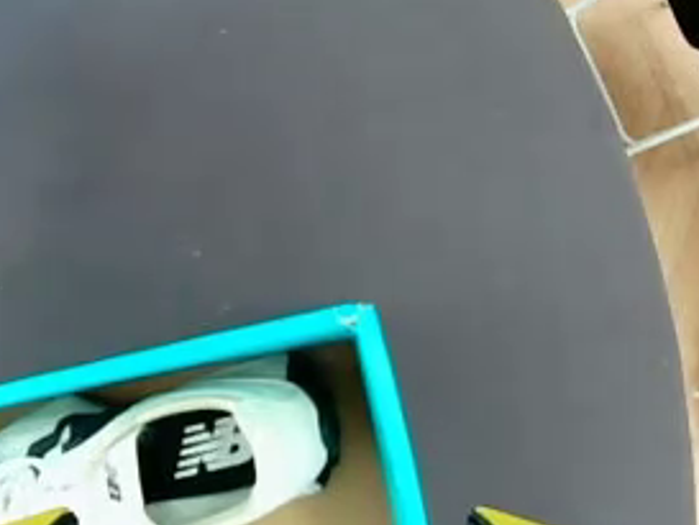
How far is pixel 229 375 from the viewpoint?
0.318 m

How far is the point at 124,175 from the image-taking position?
1.207 ft

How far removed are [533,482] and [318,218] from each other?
23.7cm

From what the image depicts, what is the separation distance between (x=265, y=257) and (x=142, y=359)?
15.9 centimetres

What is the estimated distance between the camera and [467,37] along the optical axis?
387mm

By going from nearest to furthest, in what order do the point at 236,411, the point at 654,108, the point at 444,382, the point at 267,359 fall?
the point at 236,411 < the point at 267,359 < the point at 444,382 < the point at 654,108

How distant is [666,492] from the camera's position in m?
0.341

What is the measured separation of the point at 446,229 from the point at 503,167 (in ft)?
0.207

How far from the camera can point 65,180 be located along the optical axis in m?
0.367

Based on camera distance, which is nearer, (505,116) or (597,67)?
(505,116)

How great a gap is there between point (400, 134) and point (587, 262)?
0.161m

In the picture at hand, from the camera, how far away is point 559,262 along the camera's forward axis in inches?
14.30

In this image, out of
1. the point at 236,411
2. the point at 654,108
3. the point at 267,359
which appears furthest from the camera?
the point at 654,108

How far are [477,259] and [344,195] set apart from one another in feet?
0.328

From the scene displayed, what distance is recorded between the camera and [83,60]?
1.254 ft

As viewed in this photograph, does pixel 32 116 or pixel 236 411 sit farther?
pixel 32 116

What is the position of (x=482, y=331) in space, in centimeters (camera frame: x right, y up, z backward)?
(9.0, -4.5, -35.6)

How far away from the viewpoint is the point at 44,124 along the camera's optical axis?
0.374 meters

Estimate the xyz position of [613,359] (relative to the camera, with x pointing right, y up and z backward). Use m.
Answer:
(0.192, -0.065, -0.355)

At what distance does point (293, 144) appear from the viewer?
1.220 ft

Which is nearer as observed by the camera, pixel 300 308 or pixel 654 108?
pixel 300 308

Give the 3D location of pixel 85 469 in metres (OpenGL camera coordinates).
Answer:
(-0.134, -0.106, -0.241)

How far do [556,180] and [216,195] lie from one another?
243 millimetres
